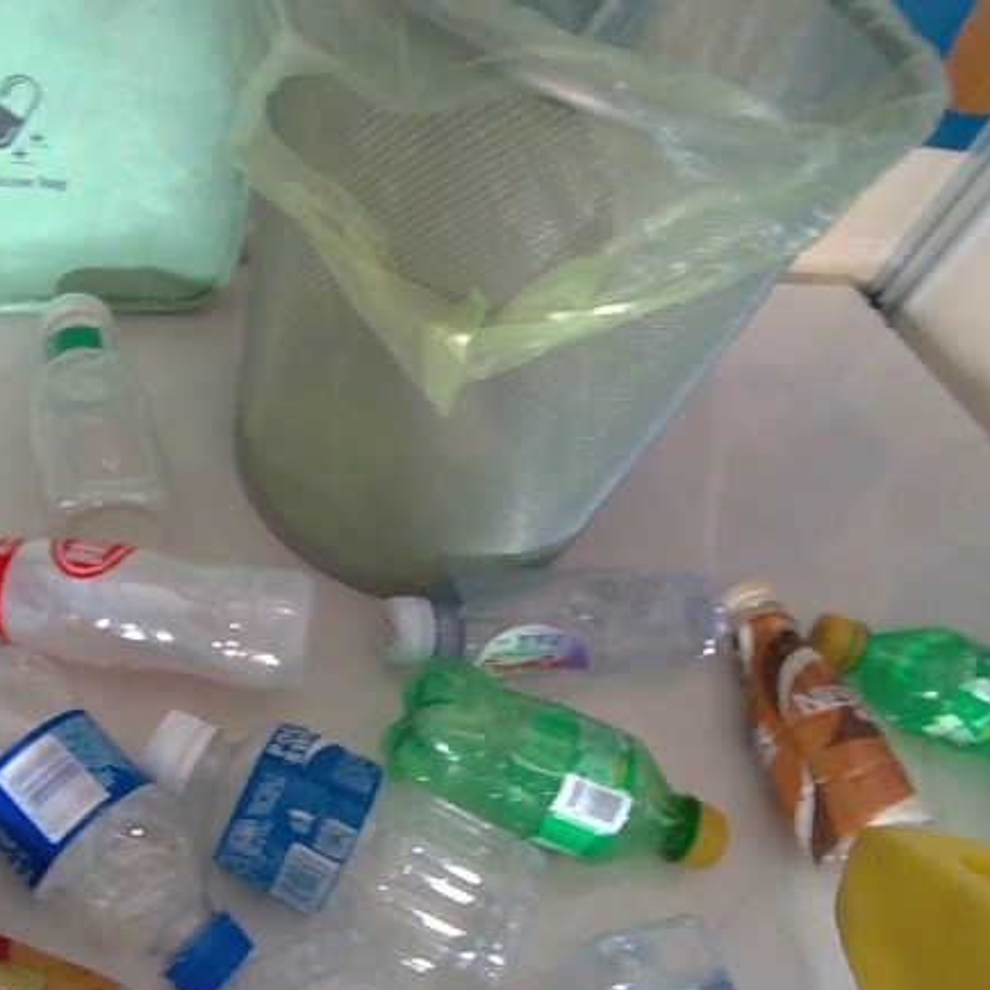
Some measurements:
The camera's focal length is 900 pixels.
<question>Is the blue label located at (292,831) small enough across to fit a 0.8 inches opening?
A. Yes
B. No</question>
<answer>B</answer>
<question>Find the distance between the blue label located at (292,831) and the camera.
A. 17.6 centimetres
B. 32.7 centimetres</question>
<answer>B</answer>
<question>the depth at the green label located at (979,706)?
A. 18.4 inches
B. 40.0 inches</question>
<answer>A</answer>
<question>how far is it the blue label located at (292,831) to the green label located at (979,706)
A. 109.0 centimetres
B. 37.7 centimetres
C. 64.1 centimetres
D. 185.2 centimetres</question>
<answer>B</answer>
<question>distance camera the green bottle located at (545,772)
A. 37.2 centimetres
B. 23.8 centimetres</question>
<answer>A</answer>
